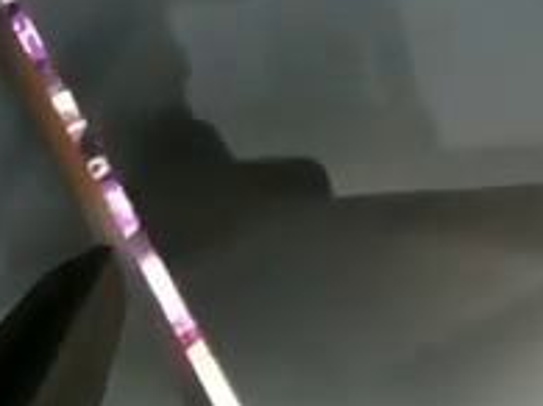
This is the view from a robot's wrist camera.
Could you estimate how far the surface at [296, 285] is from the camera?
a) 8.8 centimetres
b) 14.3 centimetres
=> b
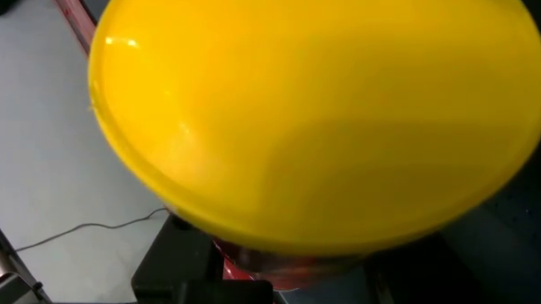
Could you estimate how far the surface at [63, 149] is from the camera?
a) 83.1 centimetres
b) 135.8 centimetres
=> b
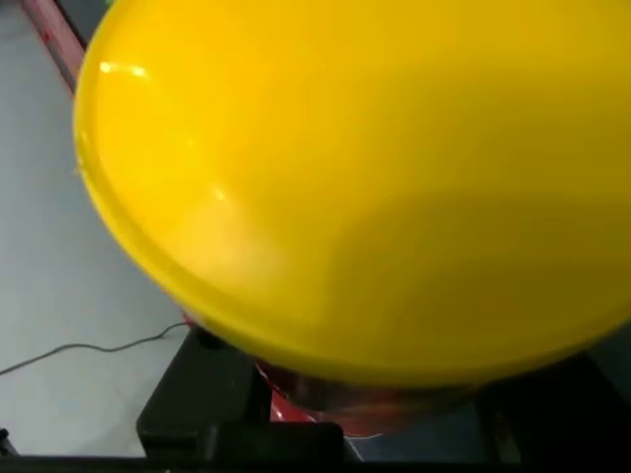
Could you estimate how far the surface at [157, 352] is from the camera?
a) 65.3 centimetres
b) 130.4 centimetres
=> b
